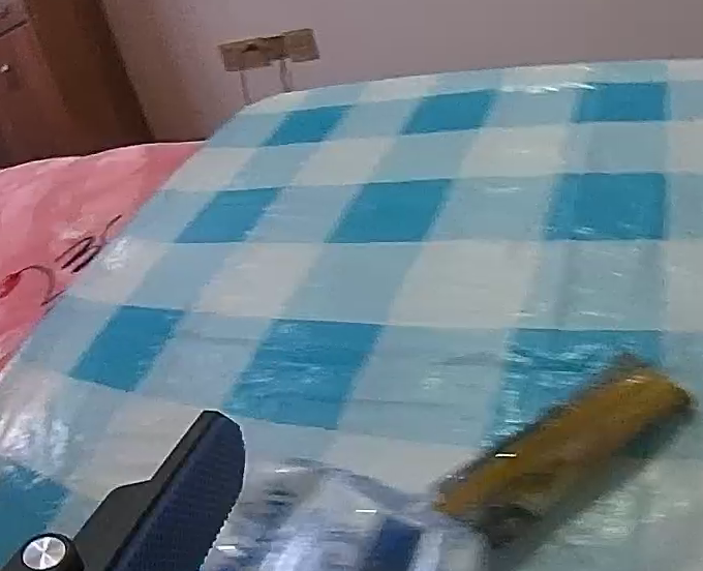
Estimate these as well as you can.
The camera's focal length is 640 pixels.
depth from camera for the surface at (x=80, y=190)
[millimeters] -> Approximately 830 mm
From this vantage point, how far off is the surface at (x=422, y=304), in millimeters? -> Approximately 274 mm
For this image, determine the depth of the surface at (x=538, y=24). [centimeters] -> Approximately 133.8 cm
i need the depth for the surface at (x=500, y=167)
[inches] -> Approximately 13.3 in
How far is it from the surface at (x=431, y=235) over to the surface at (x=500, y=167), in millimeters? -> Approximately 64 mm
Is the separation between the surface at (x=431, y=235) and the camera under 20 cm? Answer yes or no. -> No
